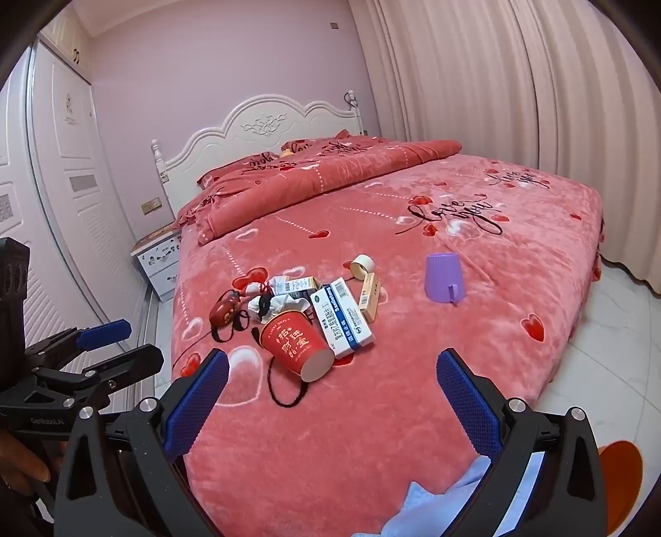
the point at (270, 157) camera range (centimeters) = 185.1
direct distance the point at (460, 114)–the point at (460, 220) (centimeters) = 153.6
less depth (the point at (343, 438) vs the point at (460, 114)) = point at (343, 438)
